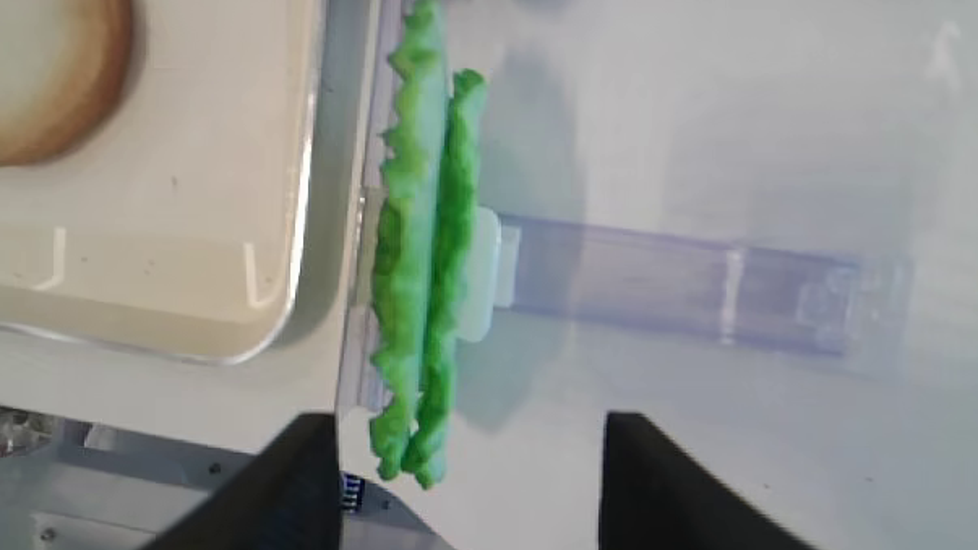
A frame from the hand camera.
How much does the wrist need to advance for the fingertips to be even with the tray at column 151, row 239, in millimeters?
178 millimeters
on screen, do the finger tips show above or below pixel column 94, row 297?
Below
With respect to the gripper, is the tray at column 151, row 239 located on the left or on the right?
Left
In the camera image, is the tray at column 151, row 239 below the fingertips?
No
